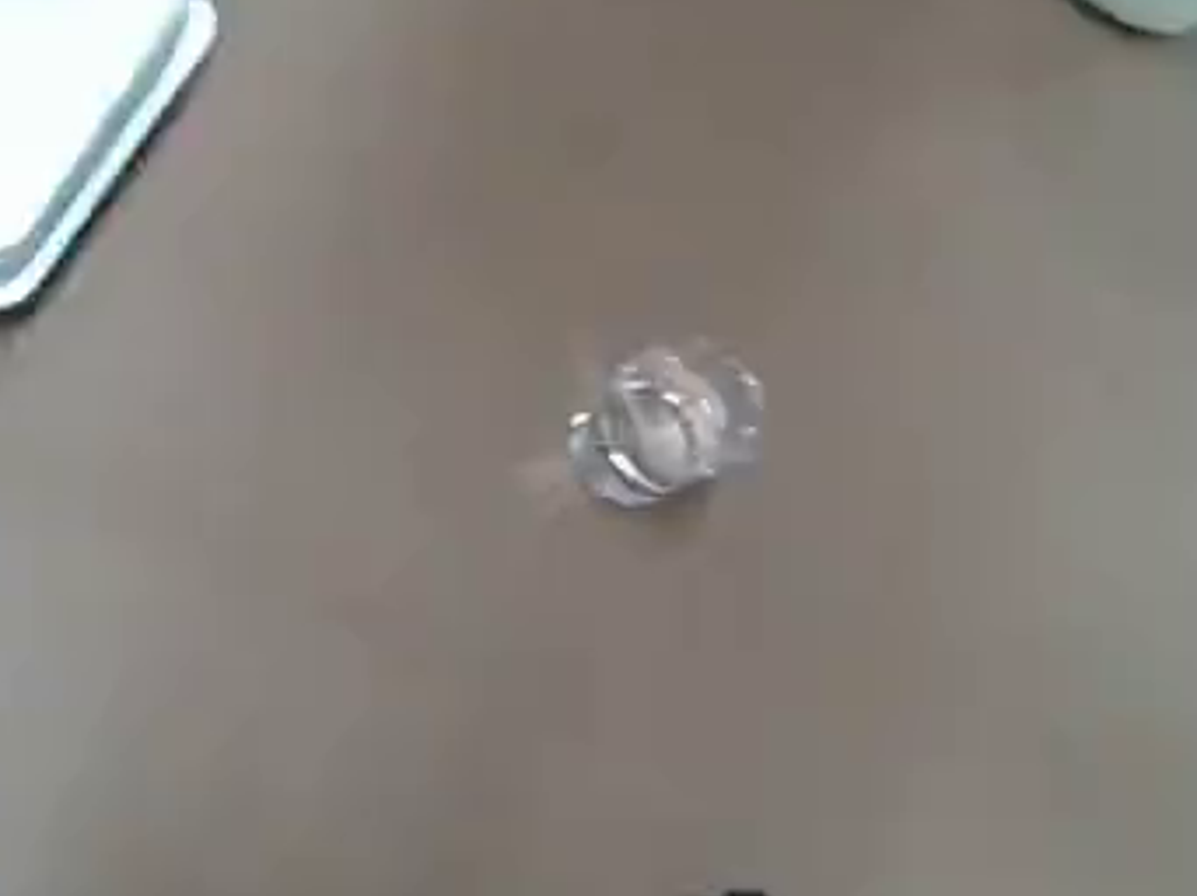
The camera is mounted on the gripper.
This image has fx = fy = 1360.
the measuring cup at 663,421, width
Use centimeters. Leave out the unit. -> 5.7
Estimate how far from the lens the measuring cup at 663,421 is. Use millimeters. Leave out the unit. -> 489
